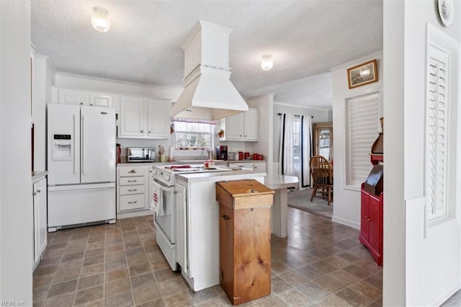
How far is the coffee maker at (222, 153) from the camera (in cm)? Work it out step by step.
Edge pixels: (222, 145), (222, 160)
Physical size ≈ 35.3 cm
Apparent size = 160 - 145 = 15 px
Focal length ≈ 220 px
Depth = focal length * physical size / apparent size = 220 * 35.3 / 15 = 517.7 cm
